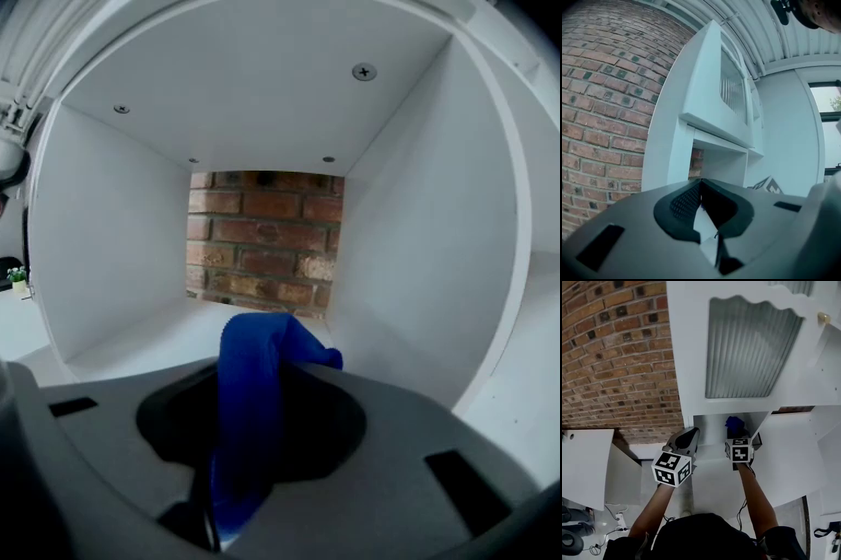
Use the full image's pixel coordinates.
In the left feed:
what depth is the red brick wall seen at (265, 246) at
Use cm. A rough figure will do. roughly 34 cm
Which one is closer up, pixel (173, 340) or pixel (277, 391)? pixel (277, 391)
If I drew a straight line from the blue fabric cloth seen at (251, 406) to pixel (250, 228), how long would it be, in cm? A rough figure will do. roughly 31 cm
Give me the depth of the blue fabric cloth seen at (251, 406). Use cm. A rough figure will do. roughly 7 cm
